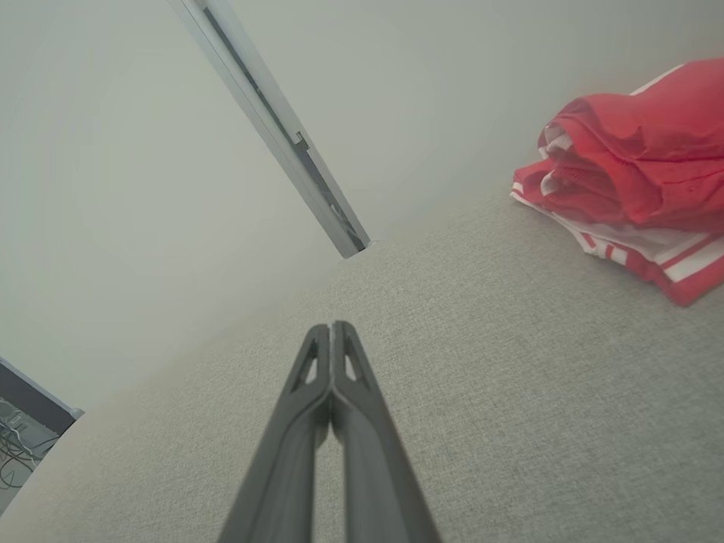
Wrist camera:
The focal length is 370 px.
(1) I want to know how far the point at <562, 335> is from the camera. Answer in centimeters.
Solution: About 21.7 centimeters.
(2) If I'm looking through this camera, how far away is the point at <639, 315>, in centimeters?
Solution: About 20.6 centimeters.
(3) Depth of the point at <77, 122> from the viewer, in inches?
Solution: About 25.8 inches.
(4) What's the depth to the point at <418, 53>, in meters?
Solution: About 0.643 meters.
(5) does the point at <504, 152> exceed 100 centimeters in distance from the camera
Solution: No.
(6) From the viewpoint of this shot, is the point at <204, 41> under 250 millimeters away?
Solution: No.
